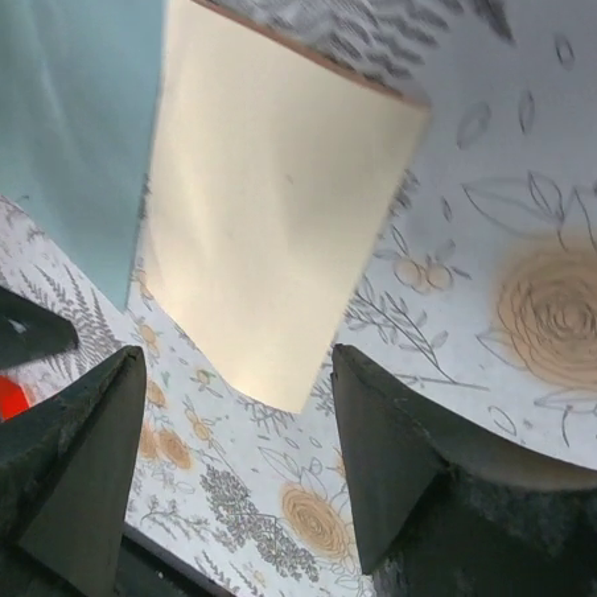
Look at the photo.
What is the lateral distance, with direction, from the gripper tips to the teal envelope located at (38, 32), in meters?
Left: 0.09 m.
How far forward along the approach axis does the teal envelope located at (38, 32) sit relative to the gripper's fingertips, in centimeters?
18 cm.
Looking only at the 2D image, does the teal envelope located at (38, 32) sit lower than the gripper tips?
No.
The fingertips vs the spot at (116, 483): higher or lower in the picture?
Higher.
